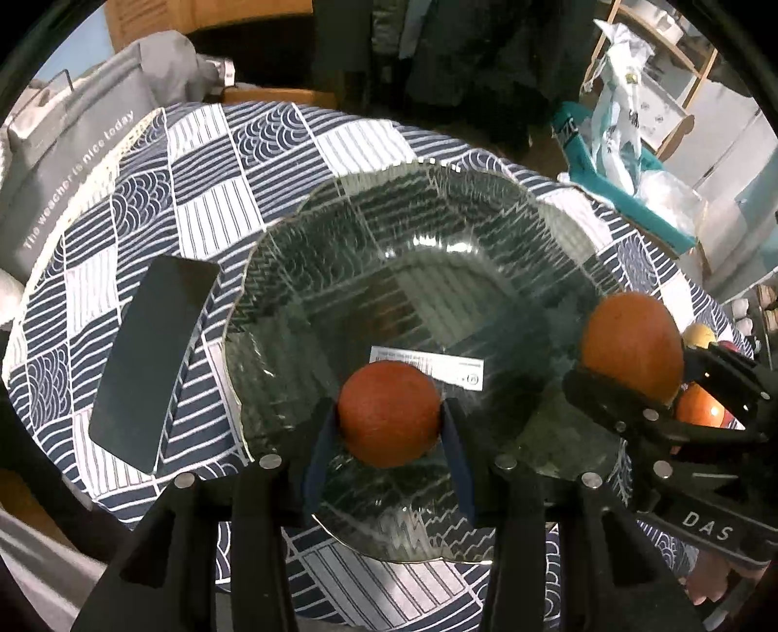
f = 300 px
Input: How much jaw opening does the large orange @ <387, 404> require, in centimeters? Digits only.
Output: 3.8
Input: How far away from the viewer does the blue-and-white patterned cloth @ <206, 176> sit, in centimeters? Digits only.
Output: 21.7
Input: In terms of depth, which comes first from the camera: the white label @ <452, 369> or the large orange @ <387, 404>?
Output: large orange
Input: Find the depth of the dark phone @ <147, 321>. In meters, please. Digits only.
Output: 0.165
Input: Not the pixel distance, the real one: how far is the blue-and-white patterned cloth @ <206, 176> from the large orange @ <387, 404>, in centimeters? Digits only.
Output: 26.5
